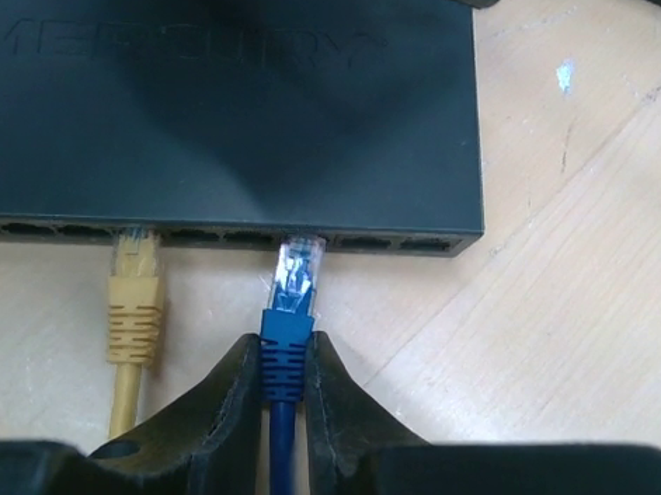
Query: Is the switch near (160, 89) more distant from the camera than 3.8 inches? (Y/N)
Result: Y
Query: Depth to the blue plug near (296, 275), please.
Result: About 5.6 inches
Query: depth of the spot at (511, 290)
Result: About 6.3 inches
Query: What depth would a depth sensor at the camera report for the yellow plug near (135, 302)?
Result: About 5.4 inches
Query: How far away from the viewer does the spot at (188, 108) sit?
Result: About 5.7 inches
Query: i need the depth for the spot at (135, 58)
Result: About 5.8 inches
